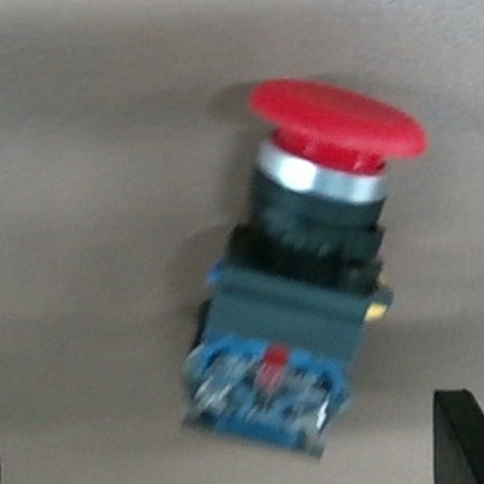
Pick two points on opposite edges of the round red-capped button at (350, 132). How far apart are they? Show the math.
Physical size: about 3.6 cm
Endpoints: (249, 99), (417, 155)
Size in pixels = sqrt((417 - 249)^2 + (155 - 99)^2) = 177 px
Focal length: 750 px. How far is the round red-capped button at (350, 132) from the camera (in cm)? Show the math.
Distance = focal length * physical size / size in pixels = 750 * 3.6 / 177 = 15.3 cm
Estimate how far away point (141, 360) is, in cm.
18.8
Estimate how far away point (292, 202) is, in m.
0.153
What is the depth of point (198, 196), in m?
0.180
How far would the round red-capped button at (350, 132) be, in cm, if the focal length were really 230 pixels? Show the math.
Distance = focal length * physical size / size in pixels = 230 * 3.6 / 177 = 4.7 cm
